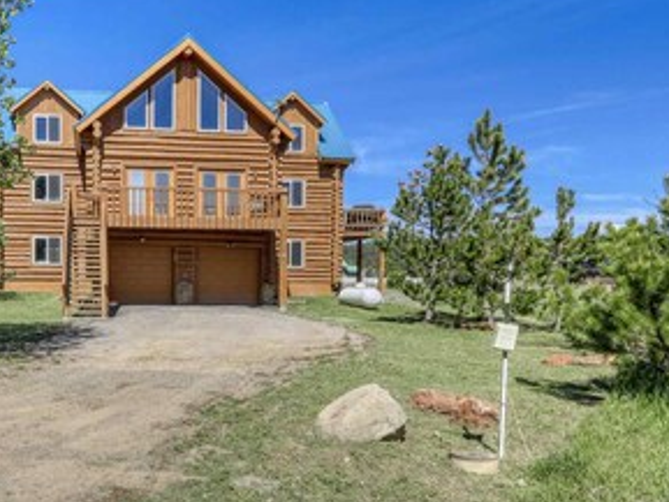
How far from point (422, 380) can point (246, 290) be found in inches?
630

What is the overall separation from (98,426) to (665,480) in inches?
232

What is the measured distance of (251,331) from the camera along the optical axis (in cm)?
1710

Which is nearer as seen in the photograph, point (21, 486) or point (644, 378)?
point (21, 486)

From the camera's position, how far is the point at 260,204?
2449 centimetres

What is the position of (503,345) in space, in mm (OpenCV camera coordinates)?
(1747, 1053, 7502)

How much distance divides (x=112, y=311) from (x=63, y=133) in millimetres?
9936

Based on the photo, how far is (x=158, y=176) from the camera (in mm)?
23979

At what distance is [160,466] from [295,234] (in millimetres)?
22513

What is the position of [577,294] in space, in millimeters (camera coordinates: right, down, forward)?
(3586, 711, 10894)

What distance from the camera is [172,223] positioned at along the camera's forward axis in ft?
69.1

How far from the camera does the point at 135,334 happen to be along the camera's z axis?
15.7 meters

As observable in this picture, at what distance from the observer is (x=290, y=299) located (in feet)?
89.5

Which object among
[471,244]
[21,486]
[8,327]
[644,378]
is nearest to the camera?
[21,486]

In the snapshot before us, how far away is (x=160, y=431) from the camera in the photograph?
740cm

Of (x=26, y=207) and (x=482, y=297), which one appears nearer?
(x=482, y=297)

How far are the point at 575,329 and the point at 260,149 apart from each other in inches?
655

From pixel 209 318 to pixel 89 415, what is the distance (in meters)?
12.3

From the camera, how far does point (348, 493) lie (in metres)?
5.98

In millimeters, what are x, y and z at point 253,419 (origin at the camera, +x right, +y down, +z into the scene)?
(-1090, 2205, 8226)

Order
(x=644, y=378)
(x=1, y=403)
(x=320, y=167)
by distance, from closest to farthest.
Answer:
(x=1, y=403) < (x=644, y=378) < (x=320, y=167)

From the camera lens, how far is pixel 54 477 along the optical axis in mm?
5596
